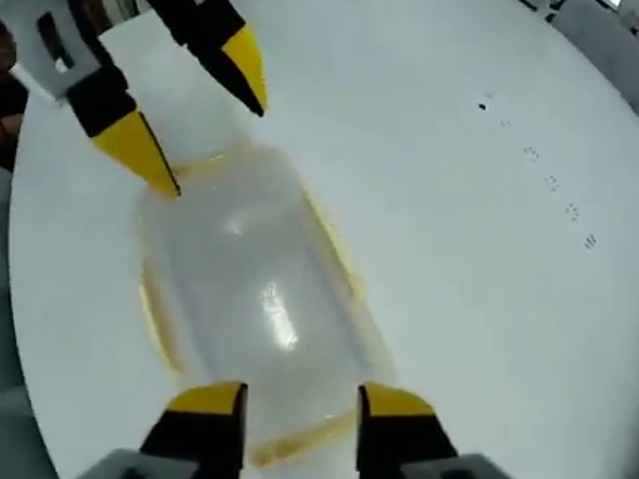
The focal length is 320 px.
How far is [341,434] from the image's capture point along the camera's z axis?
0.637ft

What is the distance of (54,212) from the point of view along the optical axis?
0.245 m

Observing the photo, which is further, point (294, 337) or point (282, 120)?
point (282, 120)

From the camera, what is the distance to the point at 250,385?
8.05 inches

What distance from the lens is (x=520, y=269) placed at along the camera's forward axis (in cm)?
25.0

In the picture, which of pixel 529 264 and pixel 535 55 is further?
pixel 535 55

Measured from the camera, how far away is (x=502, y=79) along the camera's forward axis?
36.0cm

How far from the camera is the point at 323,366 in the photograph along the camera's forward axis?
213 millimetres

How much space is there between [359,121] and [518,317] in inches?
9.54

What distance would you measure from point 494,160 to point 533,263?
11.7 centimetres

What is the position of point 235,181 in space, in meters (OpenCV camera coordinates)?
(-0.074, -0.051, 0.266)

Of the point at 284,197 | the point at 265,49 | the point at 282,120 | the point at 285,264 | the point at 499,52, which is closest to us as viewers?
the point at 285,264

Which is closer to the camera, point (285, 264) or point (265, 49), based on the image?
point (285, 264)

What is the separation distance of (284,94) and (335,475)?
0.356 metres

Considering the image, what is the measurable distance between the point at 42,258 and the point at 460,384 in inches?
15.80

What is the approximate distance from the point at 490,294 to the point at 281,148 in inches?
9.05

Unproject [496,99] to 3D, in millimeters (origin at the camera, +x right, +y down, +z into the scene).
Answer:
(238, -183, 338)

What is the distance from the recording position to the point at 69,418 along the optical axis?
0.173 meters

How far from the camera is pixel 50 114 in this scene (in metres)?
0.303

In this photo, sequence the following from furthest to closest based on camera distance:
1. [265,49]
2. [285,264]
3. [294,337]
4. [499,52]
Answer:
1. [499,52]
2. [265,49]
3. [285,264]
4. [294,337]

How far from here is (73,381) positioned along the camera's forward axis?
187mm

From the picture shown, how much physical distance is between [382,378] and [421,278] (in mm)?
84

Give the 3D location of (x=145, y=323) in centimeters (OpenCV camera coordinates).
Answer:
(-13.6, 6.8, 21.5)
